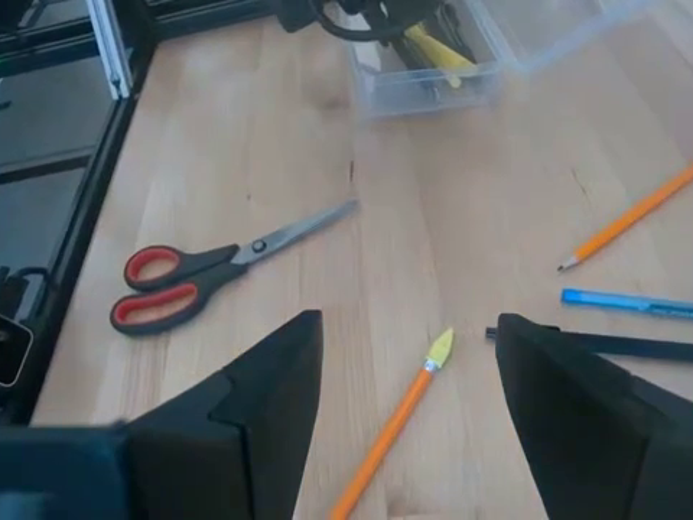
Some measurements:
### Looking from the camera, where would a wedge on the orange pencil seen at <394, 422> stop it from drifting sideways into the black pen seen at <628, 347>, left or right?
right

### Quick one, camera's view: which side of the black pen seen at <628, 347> is closer to the gripper, right or left?
left

